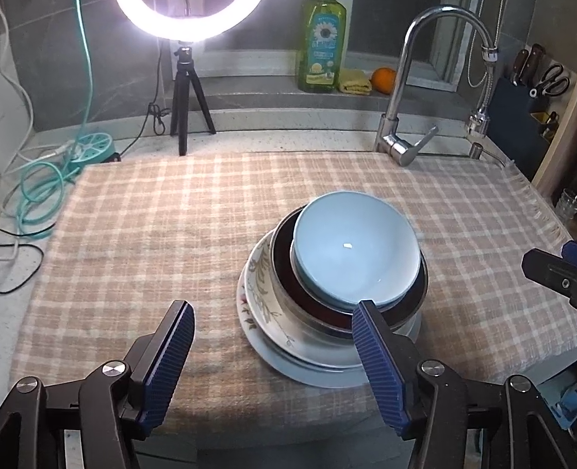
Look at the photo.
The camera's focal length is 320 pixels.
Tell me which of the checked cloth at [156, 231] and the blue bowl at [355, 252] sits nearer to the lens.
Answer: Pretty sure it's the blue bowl.
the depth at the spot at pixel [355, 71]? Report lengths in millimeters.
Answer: I'd say 688 millimeters.
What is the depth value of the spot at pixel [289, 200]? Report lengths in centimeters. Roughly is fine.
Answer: It's about 47 centimeters away.
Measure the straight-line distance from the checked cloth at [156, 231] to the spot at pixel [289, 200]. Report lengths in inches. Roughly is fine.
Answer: Just about 8 inches.
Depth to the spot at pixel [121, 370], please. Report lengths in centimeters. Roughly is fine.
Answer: Close to 7 centimeters.
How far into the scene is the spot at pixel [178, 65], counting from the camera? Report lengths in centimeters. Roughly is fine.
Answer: 49 centimeters, roughly.
